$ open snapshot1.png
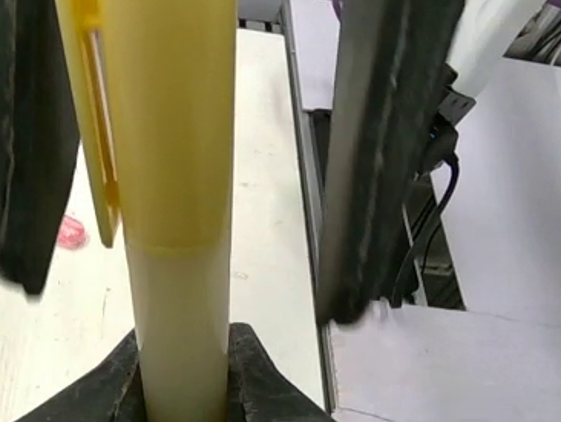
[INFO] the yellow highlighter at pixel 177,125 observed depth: 6.5 centimeters.
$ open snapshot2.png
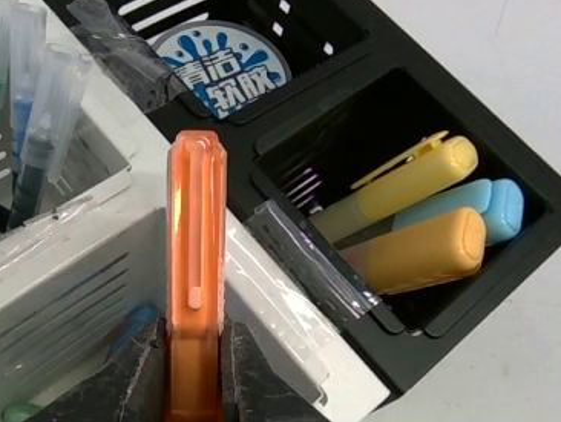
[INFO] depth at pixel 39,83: 18.9 centimeters.
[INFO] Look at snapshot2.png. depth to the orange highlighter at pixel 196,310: 13.0 centimeters.
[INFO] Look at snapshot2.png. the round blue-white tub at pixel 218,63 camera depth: 26.3 centimeters.
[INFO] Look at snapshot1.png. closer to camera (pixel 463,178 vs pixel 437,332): Pixel 437,332.
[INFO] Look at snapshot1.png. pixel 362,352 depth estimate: 44.3 centimeters.
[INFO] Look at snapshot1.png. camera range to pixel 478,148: 63.4 centimeters.
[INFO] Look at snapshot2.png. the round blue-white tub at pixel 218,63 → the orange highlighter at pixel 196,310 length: 15.8 centimeters.
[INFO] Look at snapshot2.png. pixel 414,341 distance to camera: 18.1 centimeters.
